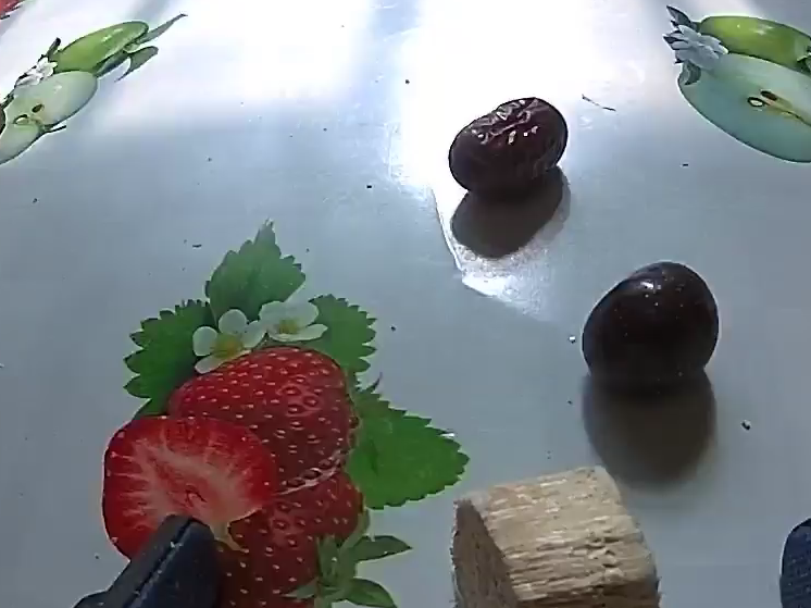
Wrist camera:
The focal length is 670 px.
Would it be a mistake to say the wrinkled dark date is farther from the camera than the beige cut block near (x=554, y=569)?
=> no
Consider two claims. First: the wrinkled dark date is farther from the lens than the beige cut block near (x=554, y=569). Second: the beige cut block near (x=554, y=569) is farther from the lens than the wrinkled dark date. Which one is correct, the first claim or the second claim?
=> the first claim
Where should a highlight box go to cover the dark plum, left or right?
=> right
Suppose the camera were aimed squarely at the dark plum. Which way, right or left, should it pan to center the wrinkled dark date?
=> left
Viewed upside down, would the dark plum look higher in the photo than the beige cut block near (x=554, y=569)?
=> no
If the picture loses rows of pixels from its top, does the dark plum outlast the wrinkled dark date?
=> yes
